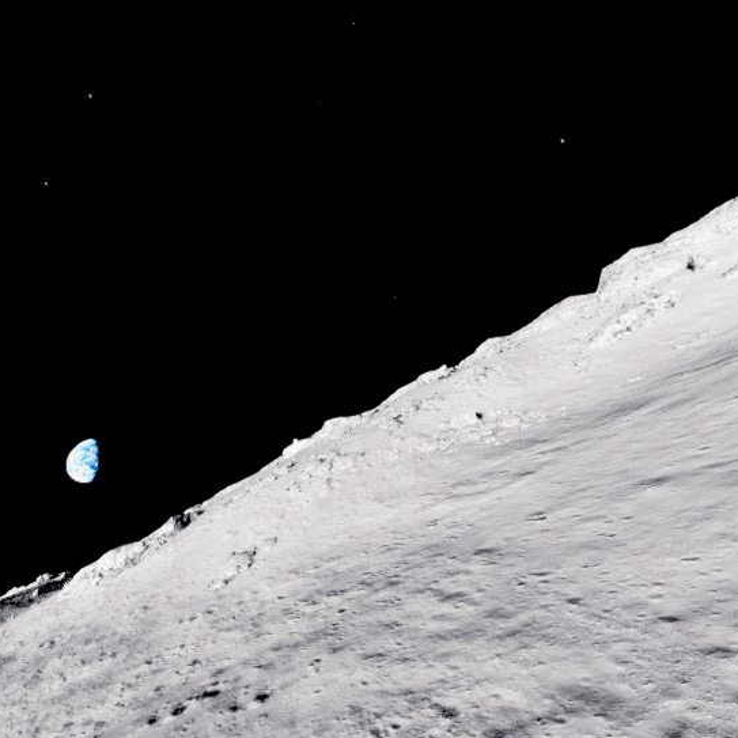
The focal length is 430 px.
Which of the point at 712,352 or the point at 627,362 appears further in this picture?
the point at 627,362

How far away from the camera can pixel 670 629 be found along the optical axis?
8.91 m

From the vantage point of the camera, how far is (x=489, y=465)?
28.6m

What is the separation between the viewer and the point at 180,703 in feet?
49.3

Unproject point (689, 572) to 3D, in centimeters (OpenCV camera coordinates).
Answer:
(760, 487, 1033)

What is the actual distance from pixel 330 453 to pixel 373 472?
29.0ft

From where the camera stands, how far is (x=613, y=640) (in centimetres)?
922

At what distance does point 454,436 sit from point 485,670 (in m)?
26.6

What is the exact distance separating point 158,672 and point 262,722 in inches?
434

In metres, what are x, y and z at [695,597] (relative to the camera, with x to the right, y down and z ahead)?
(7.13, 5.03, 9.53)

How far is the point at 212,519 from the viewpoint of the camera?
146 feet

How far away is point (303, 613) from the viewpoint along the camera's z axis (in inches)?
720

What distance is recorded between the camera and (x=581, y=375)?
4082 centimetres

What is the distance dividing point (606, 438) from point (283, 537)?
22516mm

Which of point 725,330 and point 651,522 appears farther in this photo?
point 725,330

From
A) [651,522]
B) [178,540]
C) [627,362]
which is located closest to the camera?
[651,522]

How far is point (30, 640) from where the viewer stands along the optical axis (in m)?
33.8

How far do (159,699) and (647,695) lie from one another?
16.9 metres

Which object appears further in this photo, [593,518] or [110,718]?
[110,718]

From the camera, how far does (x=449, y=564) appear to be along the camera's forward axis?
1627 cm

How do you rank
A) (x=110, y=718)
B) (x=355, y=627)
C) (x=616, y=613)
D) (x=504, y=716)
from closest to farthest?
(x=504, y=716)
(x=616, y=613)
(x=355, y=627)
(x=110, y=718)

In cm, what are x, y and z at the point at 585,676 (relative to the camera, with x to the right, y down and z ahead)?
(429, 613, 861)

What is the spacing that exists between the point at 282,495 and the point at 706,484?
3314cm
